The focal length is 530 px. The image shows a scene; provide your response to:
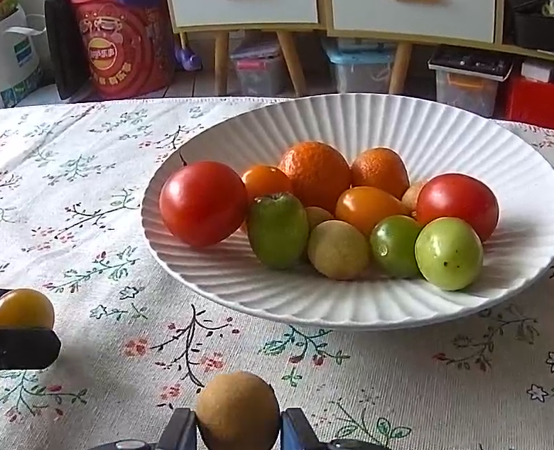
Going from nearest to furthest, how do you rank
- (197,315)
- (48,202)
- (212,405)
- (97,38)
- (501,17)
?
1. (212,405)
2. (197,315)
3. (48,202)
4. (501,17)
5. (97,38)

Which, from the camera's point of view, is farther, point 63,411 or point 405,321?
point 63,411

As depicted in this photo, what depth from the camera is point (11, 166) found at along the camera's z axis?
40.3 centimetres

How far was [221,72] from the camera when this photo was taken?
4.400ft

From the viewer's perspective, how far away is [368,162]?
273mm

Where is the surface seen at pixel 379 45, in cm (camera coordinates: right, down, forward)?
(25.3, -44.4, 123.3)

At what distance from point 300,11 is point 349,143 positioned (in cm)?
93.7

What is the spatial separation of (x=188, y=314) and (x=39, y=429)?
0.287ft

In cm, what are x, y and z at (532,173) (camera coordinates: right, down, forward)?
(13.5, -3.1, 25.7)

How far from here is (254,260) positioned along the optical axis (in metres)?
0.244

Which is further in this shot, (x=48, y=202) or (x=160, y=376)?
(x=48, y=202)

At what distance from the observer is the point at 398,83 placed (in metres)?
1.213

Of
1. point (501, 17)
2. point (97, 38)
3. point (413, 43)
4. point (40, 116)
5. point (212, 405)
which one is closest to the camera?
point (212, 405)

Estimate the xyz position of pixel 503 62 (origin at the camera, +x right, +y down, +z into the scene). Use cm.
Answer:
(51.7, -38.3, 109.2)

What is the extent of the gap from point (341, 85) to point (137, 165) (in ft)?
3.231

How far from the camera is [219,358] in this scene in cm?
22.1

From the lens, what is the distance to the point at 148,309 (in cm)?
24.4

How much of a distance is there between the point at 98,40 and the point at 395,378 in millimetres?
1415

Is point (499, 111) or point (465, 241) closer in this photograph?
point (465, 241)

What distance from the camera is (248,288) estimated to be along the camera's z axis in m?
0.210

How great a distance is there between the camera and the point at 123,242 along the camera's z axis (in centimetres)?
28.8

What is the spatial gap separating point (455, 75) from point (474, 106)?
9.2cm

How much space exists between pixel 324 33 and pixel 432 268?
1.178 meters
